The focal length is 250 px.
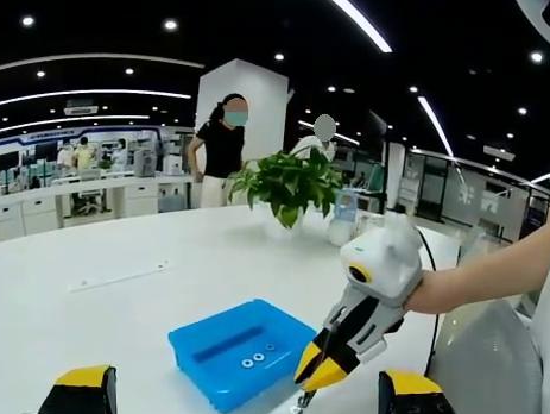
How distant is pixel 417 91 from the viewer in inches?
122.40

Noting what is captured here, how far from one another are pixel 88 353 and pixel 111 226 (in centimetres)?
71.5

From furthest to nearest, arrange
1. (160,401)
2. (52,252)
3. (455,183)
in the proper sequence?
1. (455,183)
2. (52,252)
3. (160,401)

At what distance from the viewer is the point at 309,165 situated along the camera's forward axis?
0.788 meters

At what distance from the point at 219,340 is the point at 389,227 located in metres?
0.274

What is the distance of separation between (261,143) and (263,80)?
88.5cm

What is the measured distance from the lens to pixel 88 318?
31.3 centimetres

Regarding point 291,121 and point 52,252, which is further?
point 291,121

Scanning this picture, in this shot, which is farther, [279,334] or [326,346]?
[279,334]

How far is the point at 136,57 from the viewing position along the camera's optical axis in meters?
2.745

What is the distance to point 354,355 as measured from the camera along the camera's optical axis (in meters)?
0.207

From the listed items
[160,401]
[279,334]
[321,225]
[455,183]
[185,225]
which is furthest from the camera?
[455,183]

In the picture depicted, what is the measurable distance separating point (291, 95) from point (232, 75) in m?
1.327

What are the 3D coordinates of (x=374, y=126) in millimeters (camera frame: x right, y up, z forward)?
(854, 708, 1965)

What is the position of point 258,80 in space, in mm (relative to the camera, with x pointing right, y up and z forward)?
(-179, 1684, 3018)

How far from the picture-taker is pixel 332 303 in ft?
1.575

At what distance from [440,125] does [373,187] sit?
3095 millimetres

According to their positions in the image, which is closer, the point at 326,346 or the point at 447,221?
the point at 326,346

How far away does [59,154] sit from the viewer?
11.208 ft

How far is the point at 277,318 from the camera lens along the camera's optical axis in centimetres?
35.1

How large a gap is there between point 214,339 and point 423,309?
278 mm

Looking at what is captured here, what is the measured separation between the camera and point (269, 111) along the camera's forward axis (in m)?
3.215

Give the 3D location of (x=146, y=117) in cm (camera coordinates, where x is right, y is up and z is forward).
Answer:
(-279.7, 214.5, 490.1)
